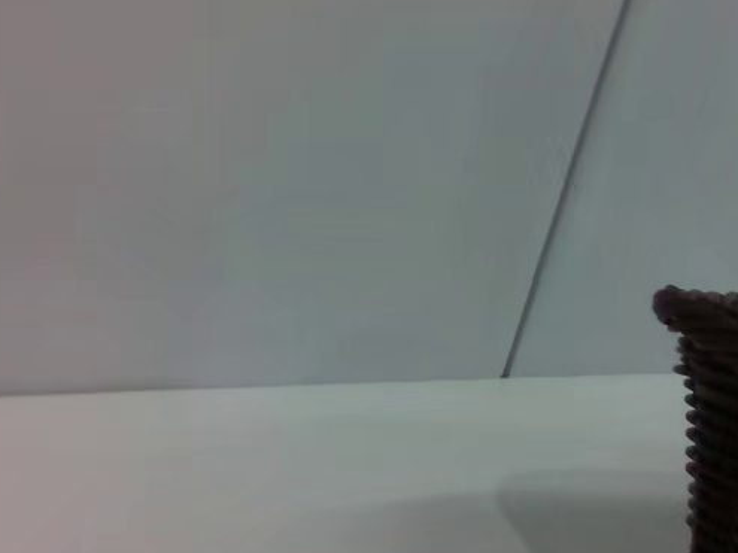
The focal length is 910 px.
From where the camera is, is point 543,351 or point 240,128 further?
point 543,351

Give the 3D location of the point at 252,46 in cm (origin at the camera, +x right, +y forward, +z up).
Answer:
(-5.0, 39.1, 9.9)

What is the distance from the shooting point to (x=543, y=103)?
0.45 meters

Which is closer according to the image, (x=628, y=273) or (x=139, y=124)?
(x=139, y=124)

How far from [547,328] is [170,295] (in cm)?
21.9

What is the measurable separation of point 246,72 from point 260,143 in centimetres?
3.4

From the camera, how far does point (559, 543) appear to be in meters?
0.41

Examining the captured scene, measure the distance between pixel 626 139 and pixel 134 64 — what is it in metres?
0.26

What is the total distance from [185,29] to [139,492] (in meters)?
0.20

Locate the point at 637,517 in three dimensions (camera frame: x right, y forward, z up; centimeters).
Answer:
(12.7, 43.5, -11.5)

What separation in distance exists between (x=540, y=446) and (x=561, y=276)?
0.318 feet

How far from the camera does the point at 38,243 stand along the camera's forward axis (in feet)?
1.32

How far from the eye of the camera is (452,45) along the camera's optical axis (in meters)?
0.42

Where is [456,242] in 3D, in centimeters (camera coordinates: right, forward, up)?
(4.6, 47.6, 1.8)

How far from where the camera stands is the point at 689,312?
29.8cm

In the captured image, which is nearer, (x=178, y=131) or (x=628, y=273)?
(x=178, y=131)

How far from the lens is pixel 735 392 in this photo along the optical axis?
0.29 meters

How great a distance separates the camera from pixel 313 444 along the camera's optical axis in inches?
17.36

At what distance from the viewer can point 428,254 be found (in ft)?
1.55

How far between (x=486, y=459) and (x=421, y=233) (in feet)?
0.39

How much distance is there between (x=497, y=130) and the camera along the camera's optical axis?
452 millimetres
